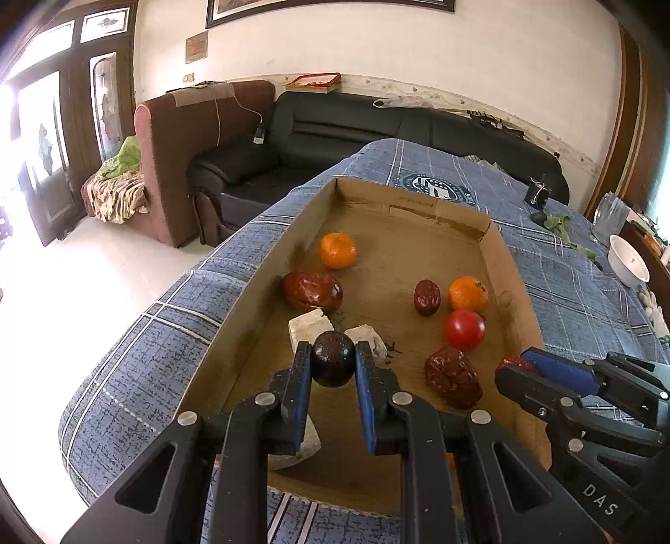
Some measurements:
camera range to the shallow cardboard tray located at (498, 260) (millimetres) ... 230
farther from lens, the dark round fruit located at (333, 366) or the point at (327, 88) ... point at (327, 88)
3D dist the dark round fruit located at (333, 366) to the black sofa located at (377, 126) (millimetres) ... 1390
